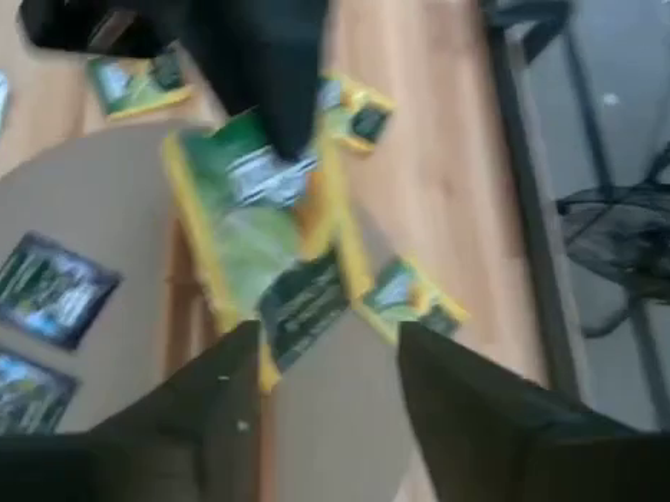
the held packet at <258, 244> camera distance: 12.9 cm.
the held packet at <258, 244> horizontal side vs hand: Left.
